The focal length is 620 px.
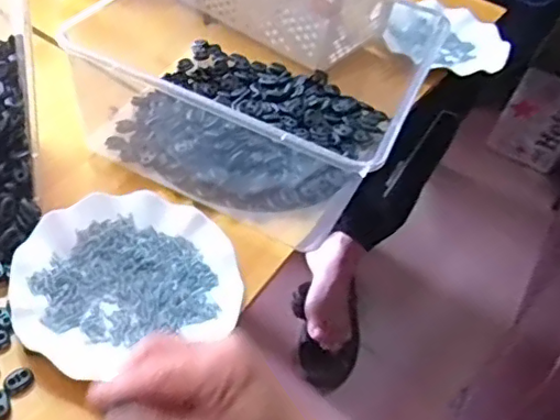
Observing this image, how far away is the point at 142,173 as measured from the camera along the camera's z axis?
597 mm

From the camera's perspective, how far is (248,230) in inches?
23.20

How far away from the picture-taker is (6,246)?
1.653 ft

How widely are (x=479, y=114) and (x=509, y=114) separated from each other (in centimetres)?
6.6

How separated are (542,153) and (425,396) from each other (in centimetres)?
71.3

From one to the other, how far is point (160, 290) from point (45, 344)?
104 millimetres

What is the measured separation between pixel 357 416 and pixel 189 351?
77.8 cm

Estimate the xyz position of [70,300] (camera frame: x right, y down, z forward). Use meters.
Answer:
(-0.170, 0.074, 0.492)

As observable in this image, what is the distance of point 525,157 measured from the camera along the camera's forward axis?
5.196 feet

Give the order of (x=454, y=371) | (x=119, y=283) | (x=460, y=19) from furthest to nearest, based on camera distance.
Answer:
(x=454, y=371)
(x=460, y=19)
(x=119, y=283)

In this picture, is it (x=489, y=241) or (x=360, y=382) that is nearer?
(x=360, y=382)

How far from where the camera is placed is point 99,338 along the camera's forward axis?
0.483 m

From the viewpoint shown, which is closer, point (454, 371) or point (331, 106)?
point (331, 106)

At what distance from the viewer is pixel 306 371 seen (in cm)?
107.9

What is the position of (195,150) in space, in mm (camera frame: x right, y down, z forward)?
(-87, -61, 622)

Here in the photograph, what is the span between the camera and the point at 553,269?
1.113 meters

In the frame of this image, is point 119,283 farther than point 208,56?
No

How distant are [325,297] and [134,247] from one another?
0.617 meters

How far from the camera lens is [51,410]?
44.4cm

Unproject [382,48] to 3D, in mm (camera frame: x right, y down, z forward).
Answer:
(135, -221, 864)

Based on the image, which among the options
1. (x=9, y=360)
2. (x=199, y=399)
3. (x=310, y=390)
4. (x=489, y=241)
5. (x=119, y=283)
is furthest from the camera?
(x=489, y=241)

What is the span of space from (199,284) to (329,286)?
0.620 metres

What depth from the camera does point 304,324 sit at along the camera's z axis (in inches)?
43.64
